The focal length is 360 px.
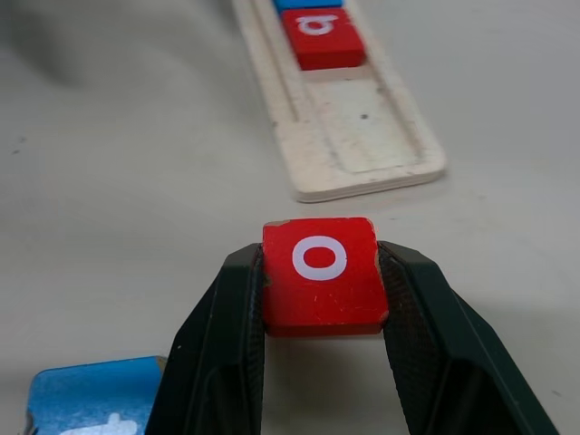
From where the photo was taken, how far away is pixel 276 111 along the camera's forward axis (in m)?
0.138

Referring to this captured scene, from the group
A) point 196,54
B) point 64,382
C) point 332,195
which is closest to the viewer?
point 64,382

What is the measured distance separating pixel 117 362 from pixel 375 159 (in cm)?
10.2

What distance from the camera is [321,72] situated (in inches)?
5.96

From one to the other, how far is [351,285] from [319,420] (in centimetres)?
3.3

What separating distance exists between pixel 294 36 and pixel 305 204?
80mm

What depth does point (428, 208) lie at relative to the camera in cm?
12.1

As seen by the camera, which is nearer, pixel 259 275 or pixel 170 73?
pixel 259 275

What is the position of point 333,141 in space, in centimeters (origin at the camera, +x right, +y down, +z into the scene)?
(1.8, -2.8, 13.2)

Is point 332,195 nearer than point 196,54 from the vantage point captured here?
Yes

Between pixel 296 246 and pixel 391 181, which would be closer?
pixel 296 246

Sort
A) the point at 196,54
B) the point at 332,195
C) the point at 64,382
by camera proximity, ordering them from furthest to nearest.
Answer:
the point at 196,54
the point at 332,195
the point at 64,382

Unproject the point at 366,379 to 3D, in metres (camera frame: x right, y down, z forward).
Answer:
(0.021, 0.042, 0.091)

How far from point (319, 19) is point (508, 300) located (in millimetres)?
135

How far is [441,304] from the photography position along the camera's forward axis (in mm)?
67

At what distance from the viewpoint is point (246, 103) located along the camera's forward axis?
139 millimetres

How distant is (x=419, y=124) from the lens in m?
0.139

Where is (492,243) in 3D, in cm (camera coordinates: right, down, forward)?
(6.7, 0.9, 11.5)

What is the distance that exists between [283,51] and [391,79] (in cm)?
4.8

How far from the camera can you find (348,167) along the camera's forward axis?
0.126 meters

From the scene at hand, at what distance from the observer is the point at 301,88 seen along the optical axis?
14.5cm

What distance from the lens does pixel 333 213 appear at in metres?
0.117

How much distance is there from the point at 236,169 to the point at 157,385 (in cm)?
7.0
